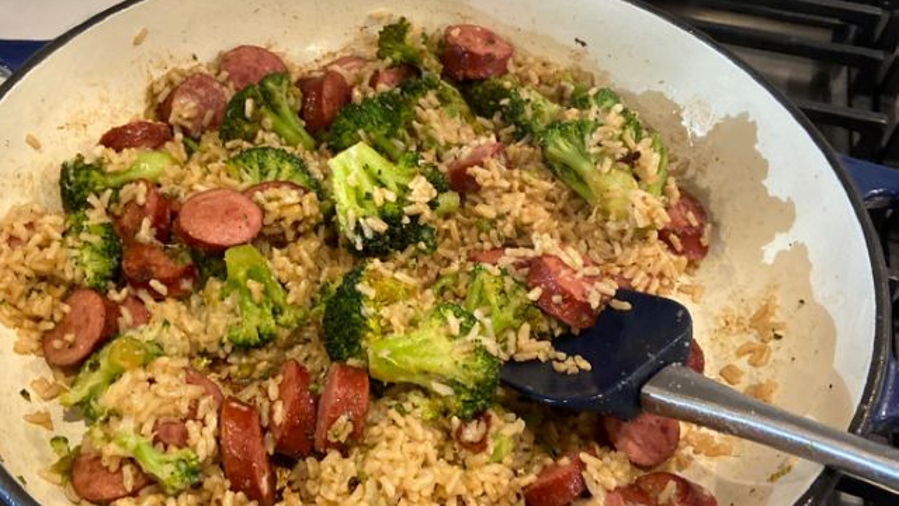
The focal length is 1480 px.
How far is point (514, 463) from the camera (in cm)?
46.9
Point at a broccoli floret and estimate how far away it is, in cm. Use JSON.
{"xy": [440, 360], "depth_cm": 47.0}
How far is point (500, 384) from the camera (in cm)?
47.7
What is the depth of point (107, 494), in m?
0.452
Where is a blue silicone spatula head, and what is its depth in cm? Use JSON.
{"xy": [610, 357], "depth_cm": 46.8}
